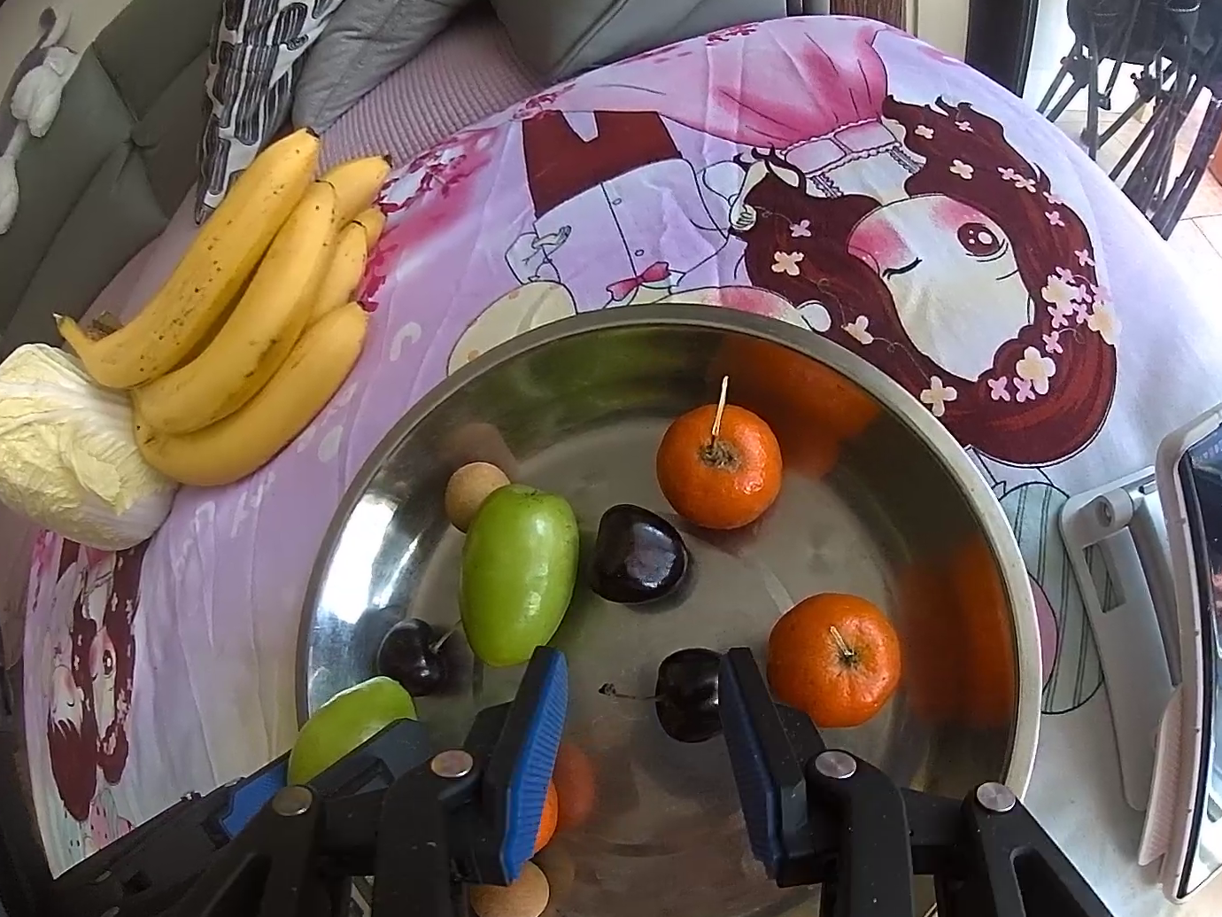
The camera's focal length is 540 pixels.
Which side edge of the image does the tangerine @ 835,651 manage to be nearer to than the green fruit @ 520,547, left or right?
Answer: right
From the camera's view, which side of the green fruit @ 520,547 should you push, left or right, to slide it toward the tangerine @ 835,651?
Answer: left
